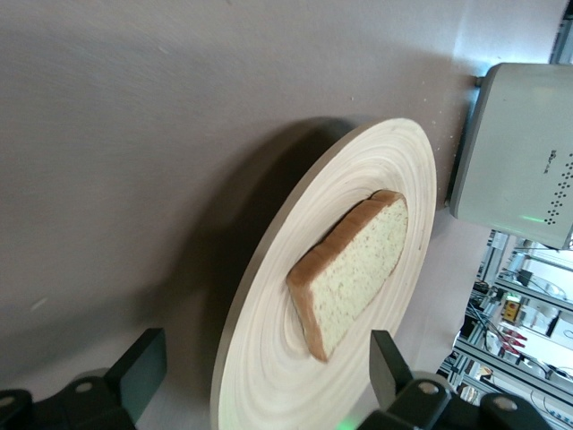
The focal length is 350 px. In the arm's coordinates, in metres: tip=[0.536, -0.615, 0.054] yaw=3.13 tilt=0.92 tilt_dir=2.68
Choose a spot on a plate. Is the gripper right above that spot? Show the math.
Plate: at (269, 382)
Spot straight below the gripper: (241, 332)
Gap right in the image ≈ 0.032 m
Gap up in the image ≈ -0.077 m
Image right, in the arm's axes = (cos(yaw), sin(yaw)) = (cos(3.13), sin(3.13)) = (-1.000, 0.012)
Image up, in the arm's axes = (-sin(yaw), cos(yaw)) = (-0.012, -1.000)
Move = gap right × image right + gap up × image up = 0.032 × (-1.000, 0.012) + (-0.077) × (-0.012, -1.000) = (-0.031, 0.077) m
Goal = tip + move = (0.536, -0.615) + (-0.031, 0.077) = (0.505, -0.538) m
Length of the move = √((-0.031)² + 0.077²) = 0.083 m
Lined up (within 0.02 m)? 0.083 ≥ 0.02, so no
